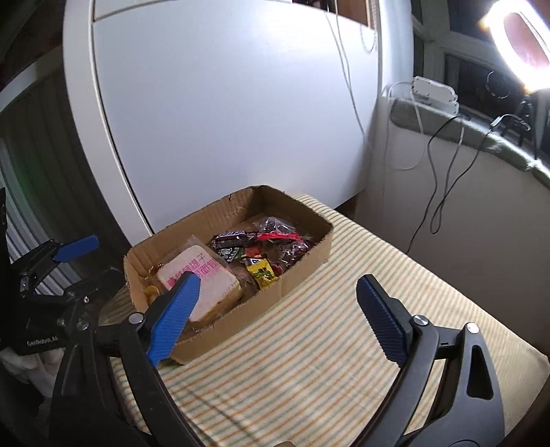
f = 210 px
How much distance separates the camera from the spot at pixel (440, 262)?
around 19.5 inches
i need the depth for the spot at pixel (157, 141)
around 9.2 inches
Would you say the spot at pixel (396, 279) or the spot at pixel (145, 324) is farther from the camera?
the spot at pixel (396, 279)
Is it the spot at pixel (166, 225) or the spot at pixel (359, 189) that's farther from the camera?
the spot at pixel (359, 189)
Is the spot at pixel (361, 233) less than 7 inches from the camera? (Y/N)
N
how far apart the spot at pixel (157, 141) and the spot at pixel (440, 262)
around 29.7 inches
How far apart are the spot at pixel (359, 189) and the spot at pixel (361, 233) in real space, point to point?
around 14.3 inches
